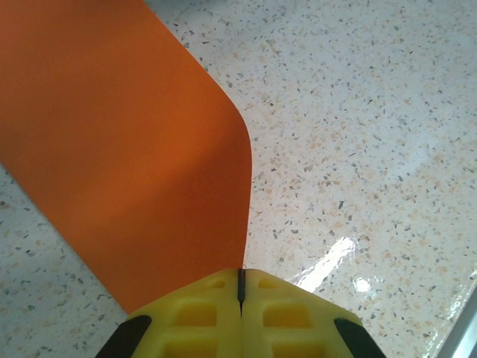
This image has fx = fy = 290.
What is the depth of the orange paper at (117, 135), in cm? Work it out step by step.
Real size ≈ 11.0 cm
Edges: (37, 204), (200, 66)
Size in pixels = √((200 - 37)² + (204 - 66)²) = 214 px
Depth = focal length · real size / size in pixels = 290 · 11.0 / 214 = 14.9 cm
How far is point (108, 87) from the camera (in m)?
0.150
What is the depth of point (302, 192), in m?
0.166
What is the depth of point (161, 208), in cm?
14.3
